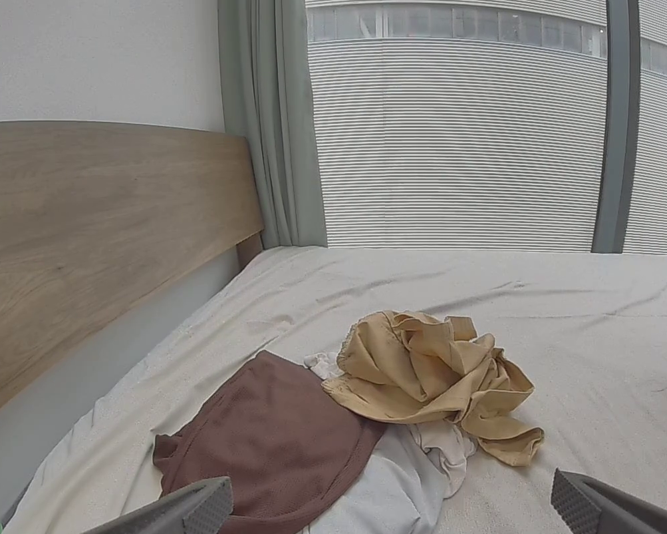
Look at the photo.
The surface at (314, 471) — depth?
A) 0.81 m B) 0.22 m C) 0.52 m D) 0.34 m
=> D)
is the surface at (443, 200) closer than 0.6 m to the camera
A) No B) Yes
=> A)
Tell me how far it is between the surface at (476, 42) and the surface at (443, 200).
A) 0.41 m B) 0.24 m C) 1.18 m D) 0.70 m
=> D)
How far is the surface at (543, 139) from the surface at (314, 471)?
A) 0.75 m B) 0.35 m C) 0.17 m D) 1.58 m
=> D)
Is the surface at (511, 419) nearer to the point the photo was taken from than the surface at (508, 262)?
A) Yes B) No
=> A)
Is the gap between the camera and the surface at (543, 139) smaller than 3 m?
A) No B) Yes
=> B)
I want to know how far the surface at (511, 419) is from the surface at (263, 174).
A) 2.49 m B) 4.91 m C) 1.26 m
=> C)
